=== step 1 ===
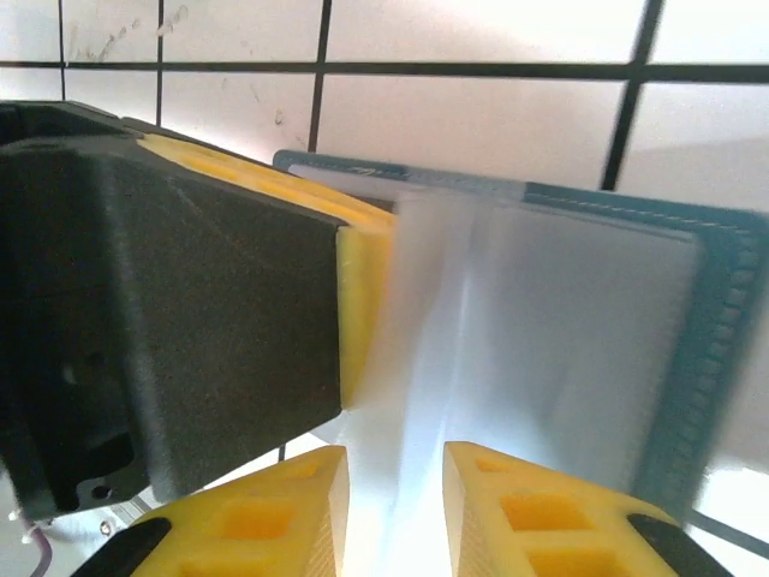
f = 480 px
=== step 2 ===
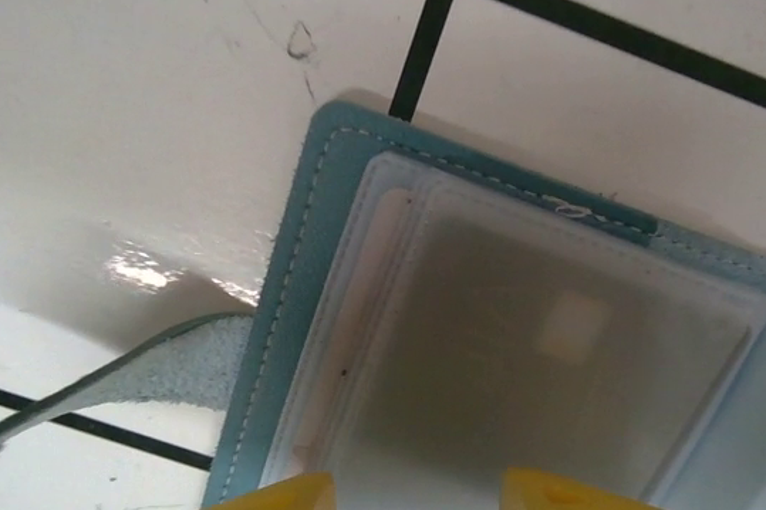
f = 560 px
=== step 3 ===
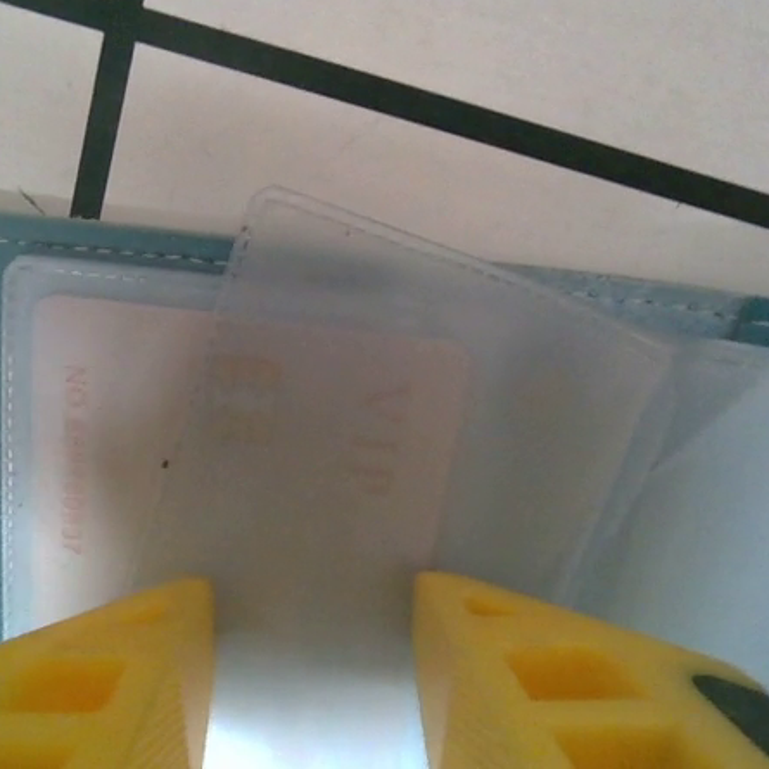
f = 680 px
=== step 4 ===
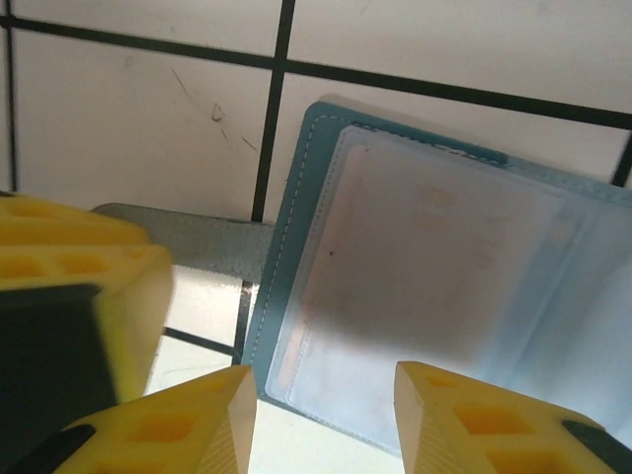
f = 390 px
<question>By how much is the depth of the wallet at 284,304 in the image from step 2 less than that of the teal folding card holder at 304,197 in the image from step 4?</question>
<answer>2.1 centimeters.</answer>
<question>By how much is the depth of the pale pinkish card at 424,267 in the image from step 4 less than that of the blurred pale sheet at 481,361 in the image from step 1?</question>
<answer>2.1 centimeters.</answer>
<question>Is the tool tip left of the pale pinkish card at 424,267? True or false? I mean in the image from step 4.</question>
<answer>True.</answer>
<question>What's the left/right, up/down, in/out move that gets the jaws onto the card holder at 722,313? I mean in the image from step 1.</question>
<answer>Right 7.3 centimeters / up 2.2 centimeters / forward 2.3 centimeters.</answer>
